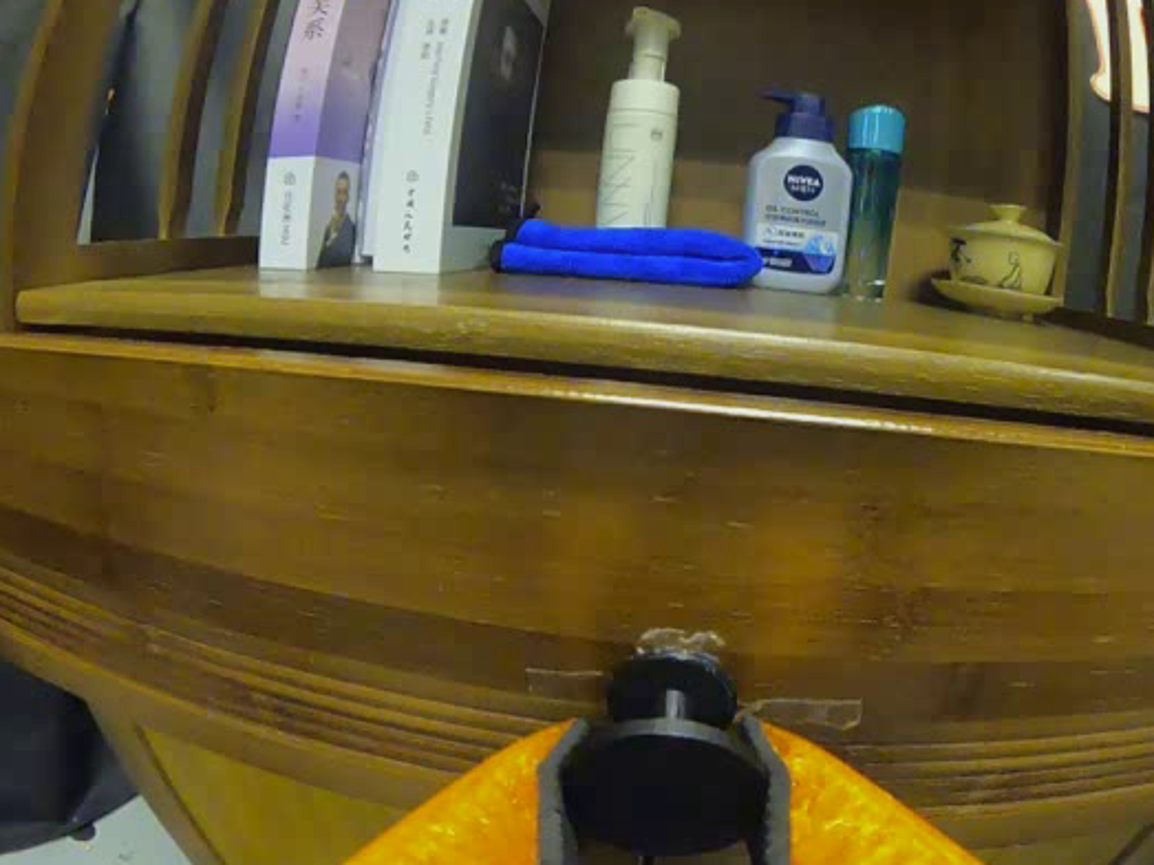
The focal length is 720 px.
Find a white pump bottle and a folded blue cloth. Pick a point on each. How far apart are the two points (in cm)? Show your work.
White pump bottle: pixel (640, 124), depth ≈ 39.2 cm
Folded blue cloth: pixel (629, 254), depth ≈ 35.9 cm
Offset across the image ≈ 10.7 cm
Depth offset = 39.2 − 35.9 = 3.3 cm
Total distance = √(offset across the image² + depth offset²) = √(10.7² + 3.3²) = 11.2 cm
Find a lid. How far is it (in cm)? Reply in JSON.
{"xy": [1007, 228], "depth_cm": 42.0}
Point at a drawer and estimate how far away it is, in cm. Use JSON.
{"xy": [687, 550], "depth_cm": 14.1}
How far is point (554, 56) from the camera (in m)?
0.47
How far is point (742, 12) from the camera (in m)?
0.47
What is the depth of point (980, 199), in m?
0.51
